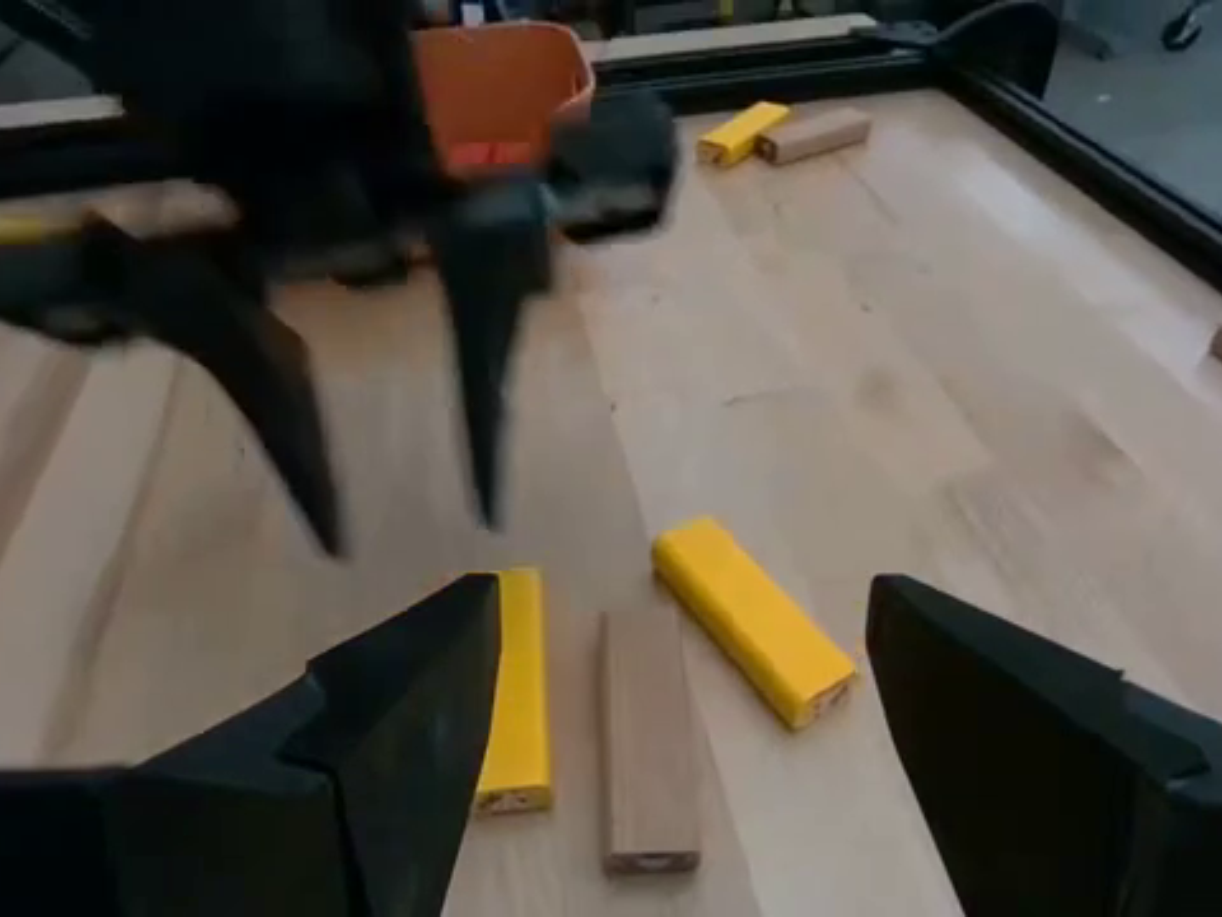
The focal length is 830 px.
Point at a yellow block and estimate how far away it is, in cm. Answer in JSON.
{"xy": [790, 658], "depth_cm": 23.8}
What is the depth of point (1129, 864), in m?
0.061
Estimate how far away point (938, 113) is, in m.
0.554
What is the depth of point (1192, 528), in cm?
28.3
